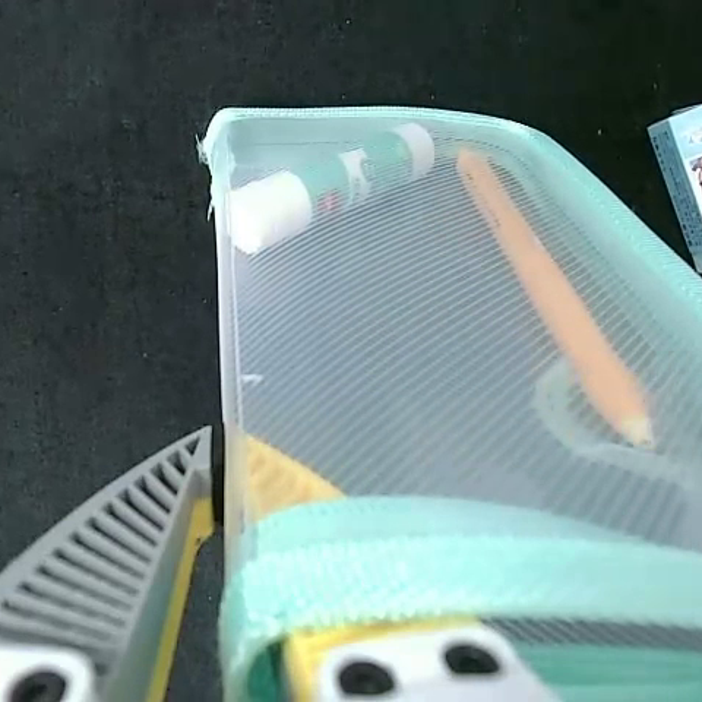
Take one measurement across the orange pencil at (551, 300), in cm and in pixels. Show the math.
True span ≈ 1.3 cm
Endpoints: (536, 310), (572, 288)
Apparent span = √((572 − 536)² + (310 − 288)²) = 42 px
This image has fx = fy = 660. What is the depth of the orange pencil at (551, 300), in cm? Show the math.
Distance = focal length × true span ÷ apparent span = 660 × 1.3 ÷ 42 = 20.4 cm
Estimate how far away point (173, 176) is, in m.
0.270
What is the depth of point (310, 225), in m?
0.248
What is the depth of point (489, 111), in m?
0.259
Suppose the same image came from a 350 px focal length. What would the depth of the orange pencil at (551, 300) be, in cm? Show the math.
Distance = focal length × true span ÷ apparent span = 350 × 1.3 ÷ 42 = 10.8 cm
